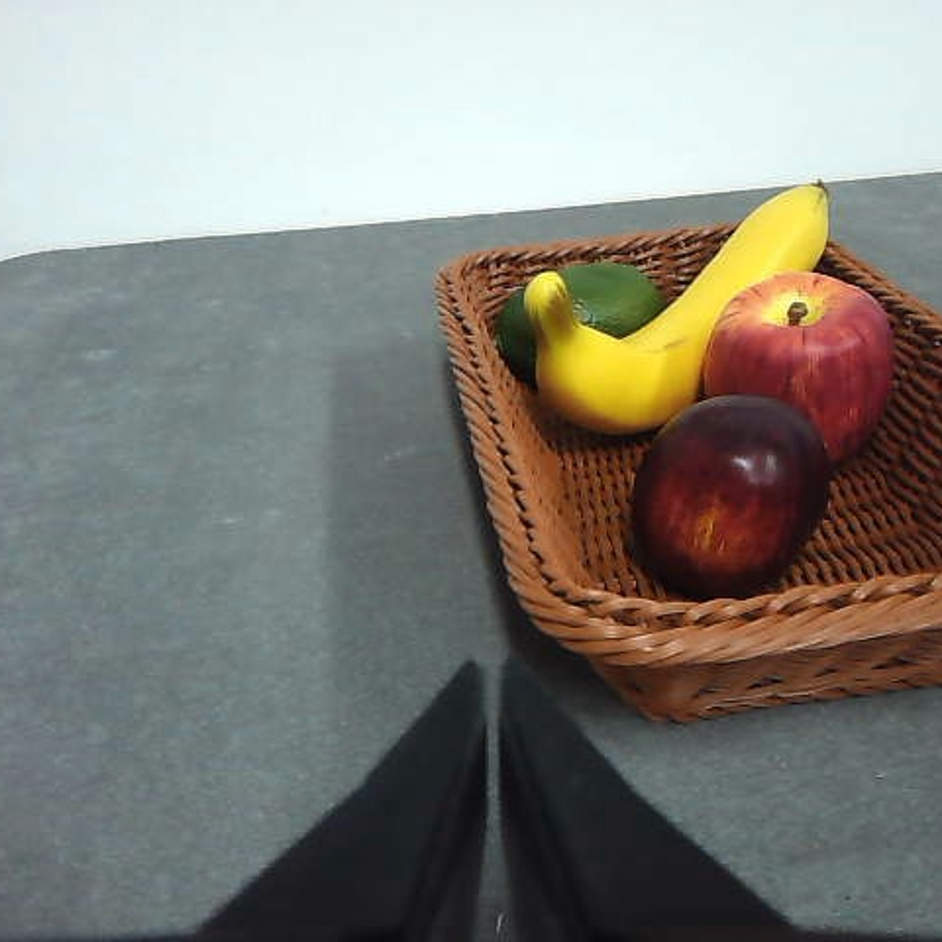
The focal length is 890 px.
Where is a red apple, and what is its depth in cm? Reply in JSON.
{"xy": [801, 354], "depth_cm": 31.8}
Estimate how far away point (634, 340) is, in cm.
37.1
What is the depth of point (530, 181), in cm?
69.9
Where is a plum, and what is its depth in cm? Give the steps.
Position in the image: (729, 493)
Endpoints: (632, 497), (827, 497)
Size in pixels = 827 - 632 = 195 px
Real size ≈ 6.0 cm
Depth = focal length * real size / size in pixels = 890 * 6.0 / 195 = 27.4 cm
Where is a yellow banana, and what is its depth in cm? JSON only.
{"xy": [676, 324], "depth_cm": 37.9}
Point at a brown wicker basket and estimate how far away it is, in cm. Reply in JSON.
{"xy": [774, 628], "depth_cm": 21.3}
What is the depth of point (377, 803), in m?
0.085
